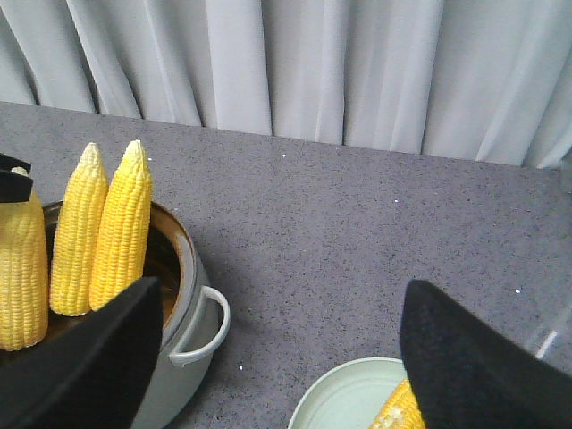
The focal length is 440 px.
Between the spot at pixel column 541, row 197 and the spot at pixel column 275, row 309, the lens is nearest to the spot at pixel column 275, row 309.
The depth of the spot at pixel column 411, row 278 is 547 mm.
The spot at pixel column 121, row 392 sits 93 mm from the camera.
Of the spot at pixel column 306, row 269 and the spot at pixel column 184, row 372, the camera is farther from the spot at pixel column 306, row 269.
The distance from the spot at pixel column 121, row 392 to the spot at pixel column 541, row 197 is 667 mm.
The spot at pixel column 9, row 67 is at a depth of 794 mm.
